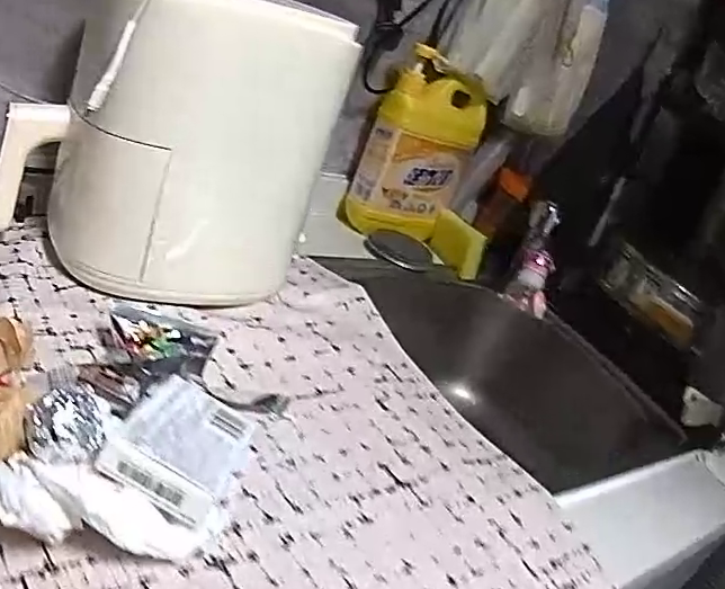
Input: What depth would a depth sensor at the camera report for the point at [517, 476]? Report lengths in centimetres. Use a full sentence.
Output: The distance from the camera to the point at [517, 476] comes out to 51.1cm.
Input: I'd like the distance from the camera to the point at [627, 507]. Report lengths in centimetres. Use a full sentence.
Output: The point at [627, 507] lies at roughly 54.5cm from the camera.
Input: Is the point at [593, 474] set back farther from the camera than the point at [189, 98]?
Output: yes
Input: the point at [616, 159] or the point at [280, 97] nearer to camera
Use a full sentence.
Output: The nearer to the camera, of the point at [616, 159] and the point at [280, 97], is the point at [280, 97].
